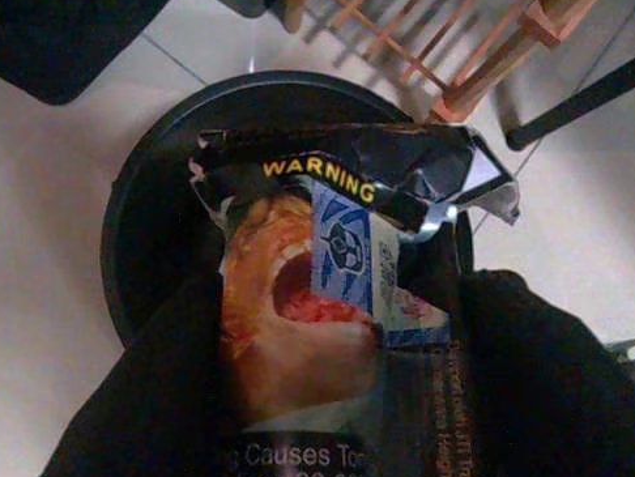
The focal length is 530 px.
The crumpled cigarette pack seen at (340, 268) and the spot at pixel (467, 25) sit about 619 mm from each other.
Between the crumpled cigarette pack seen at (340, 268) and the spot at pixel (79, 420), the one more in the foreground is the spot at pixel (79, 420).
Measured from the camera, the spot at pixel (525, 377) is 76 mm away.
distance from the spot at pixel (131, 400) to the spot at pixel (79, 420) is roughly 8 mm
